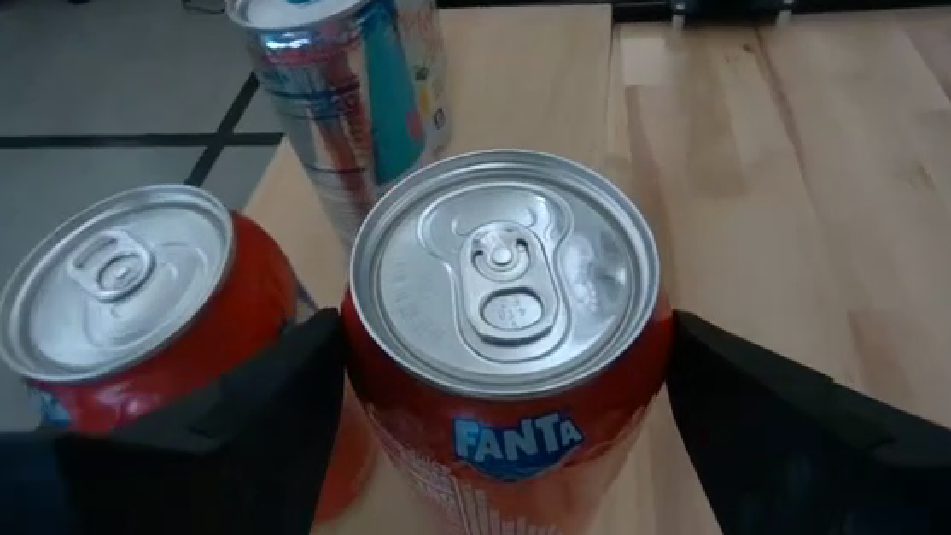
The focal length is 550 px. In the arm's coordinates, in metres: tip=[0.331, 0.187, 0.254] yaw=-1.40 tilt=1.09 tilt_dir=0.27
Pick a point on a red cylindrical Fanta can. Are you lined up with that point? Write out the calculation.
Red cylindrical Fanta can: at (506, 335)
Going straight down, the gripper lands at: (519, 343)
Offset right in the picture ≈ 0.000 m
Offset up in the picture ≈ -0.012 m
Picture right, in the arm's axes = (cos(yaw), sin(yaw)) = (cos(-1.40), sin(-1.40)) = (0.170, -0.985)
Picture up, in the arm's axes = (-sin(yaw), cos(yaw)) = (0.985, 0.170)
Move = offset right × picture right + offset up × picture up = 0.000 × (0.170, -0.985) + (-0.012) × (0.985, 0.170) = (-0.012, -0.002) m
Target = tip + move = (0.331, 0.187) + (-0.012, -0.002) = (0.319, 0.185) m
Length of the move = √((-0.012)² + (-0.002)²) = 0.012 m
Lined up (within 0.02 m)? 0.012 < 0.02, so yes
